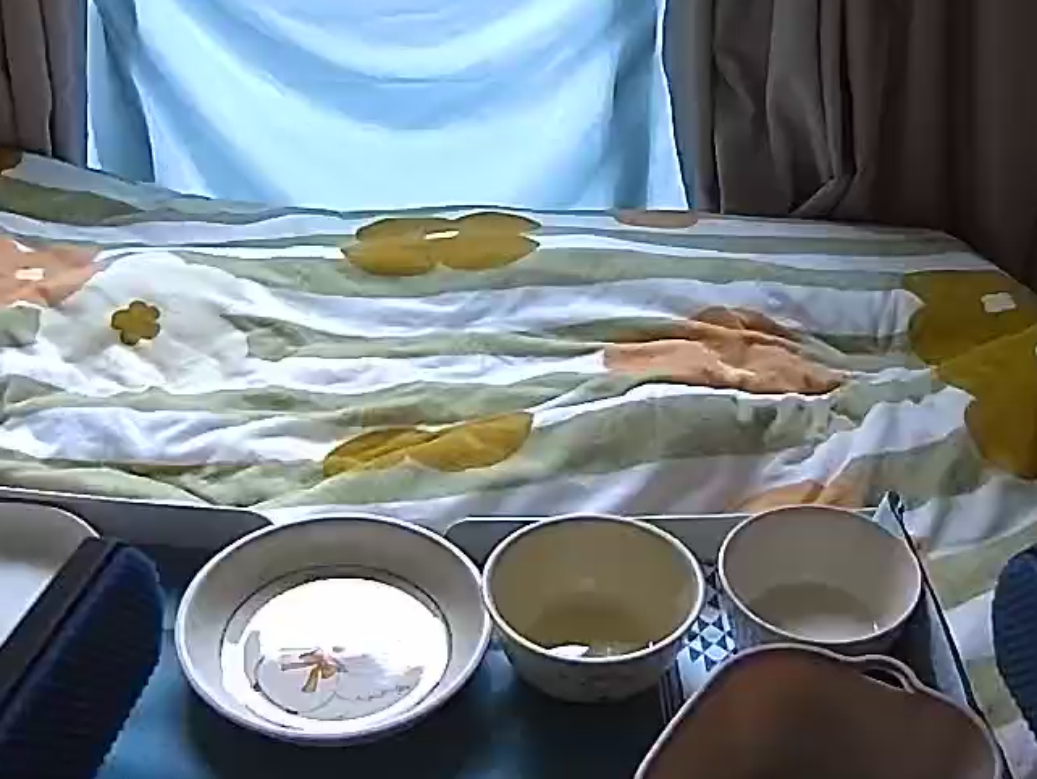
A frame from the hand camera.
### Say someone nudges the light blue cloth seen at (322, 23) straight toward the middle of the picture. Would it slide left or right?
Right

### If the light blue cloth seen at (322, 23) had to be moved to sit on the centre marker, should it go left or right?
Right

